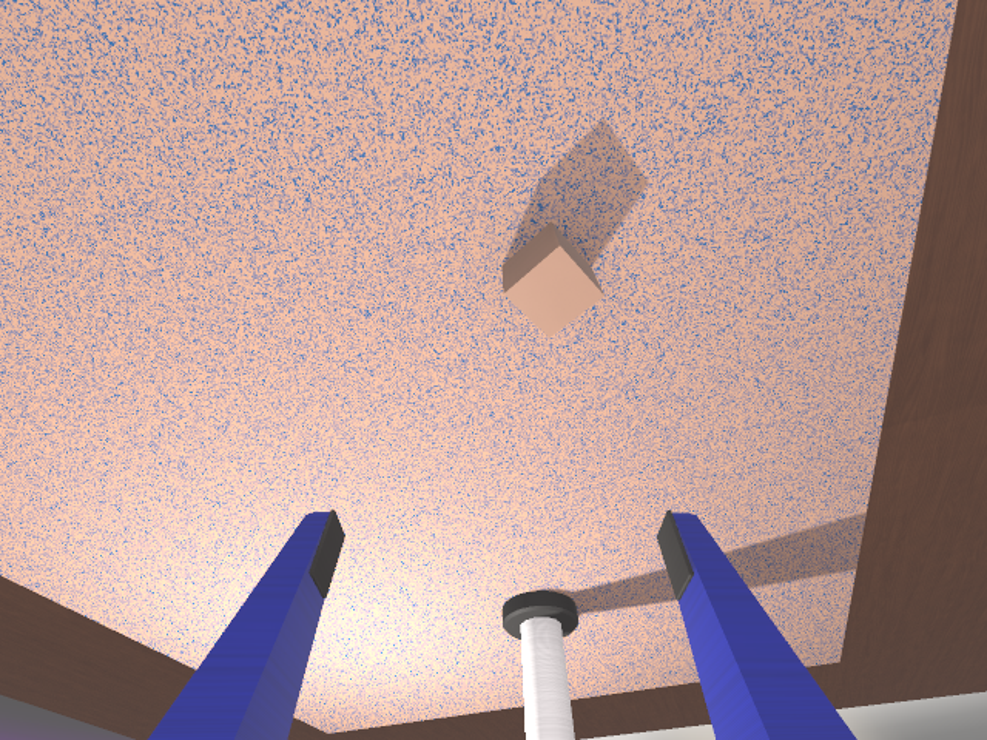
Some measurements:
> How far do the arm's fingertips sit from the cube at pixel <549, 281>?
140 millimetres
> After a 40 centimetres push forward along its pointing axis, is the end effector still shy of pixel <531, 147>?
no
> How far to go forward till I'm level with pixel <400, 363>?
173 millimetres
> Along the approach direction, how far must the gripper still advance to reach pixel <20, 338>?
170 millimetres
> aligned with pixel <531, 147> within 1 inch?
no
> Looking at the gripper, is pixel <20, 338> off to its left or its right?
left
